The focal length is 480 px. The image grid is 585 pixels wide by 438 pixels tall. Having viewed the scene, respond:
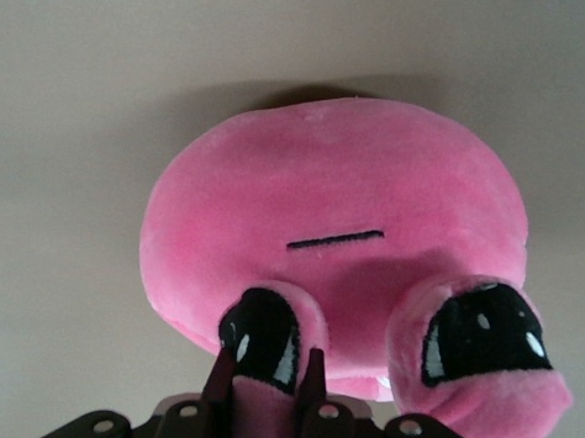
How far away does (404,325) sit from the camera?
0.152 metres

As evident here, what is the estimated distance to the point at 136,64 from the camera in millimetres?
261

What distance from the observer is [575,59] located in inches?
10.37

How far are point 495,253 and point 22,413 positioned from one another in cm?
43.7

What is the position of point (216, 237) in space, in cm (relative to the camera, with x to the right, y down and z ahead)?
(-2.9, 0.7, 18.3)

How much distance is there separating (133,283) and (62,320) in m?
0.071

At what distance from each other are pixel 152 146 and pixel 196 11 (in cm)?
8.4

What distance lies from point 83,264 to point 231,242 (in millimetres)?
200

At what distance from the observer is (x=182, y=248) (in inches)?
7.32

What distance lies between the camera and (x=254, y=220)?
0.596 ft

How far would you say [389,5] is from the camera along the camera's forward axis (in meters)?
0.246

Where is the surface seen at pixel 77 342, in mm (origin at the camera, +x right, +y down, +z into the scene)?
(-170, 98, 381)

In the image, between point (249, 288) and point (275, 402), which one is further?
point (249, 288)

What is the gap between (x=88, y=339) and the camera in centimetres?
37.9

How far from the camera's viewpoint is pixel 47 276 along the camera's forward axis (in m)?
0.343

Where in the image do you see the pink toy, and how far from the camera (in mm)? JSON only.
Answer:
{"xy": [332, 195], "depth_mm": 180}

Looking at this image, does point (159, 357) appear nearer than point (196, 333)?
No

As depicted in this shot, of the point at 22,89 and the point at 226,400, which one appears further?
the point at 22,89
